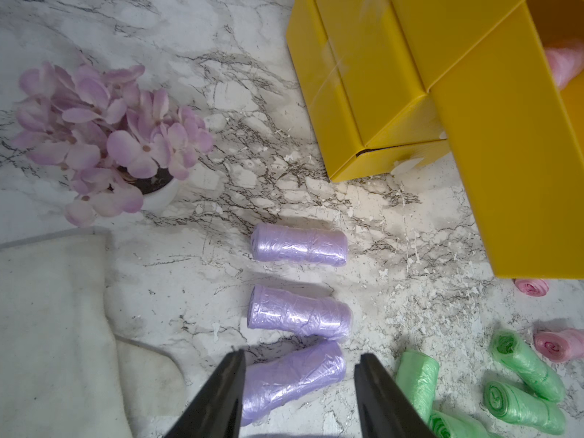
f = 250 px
How far is the point at (538, 295) from me, looking through this camera? The point at (538, 295) is at a depth of 14.1 inches.
Camera distance of the point at (12, 173)? The camera is separated from the point at (12, 173) by 8.3 inches.
Which of these two is further from the camera: the point at (92, 103), the point at (289, 405)? Depth comparison of the point at (92, 103) and the point at (289, 405): the farther is the point at (289, 405).
Distance of the point at (272, 204) from the lens? In camera coordinates, the point at (272, 204) has a depth of 11.0 inches.
What is the depth value of the point at (346, 183)? The camera is separated from the point at (346, 183) by 12.5 inches.
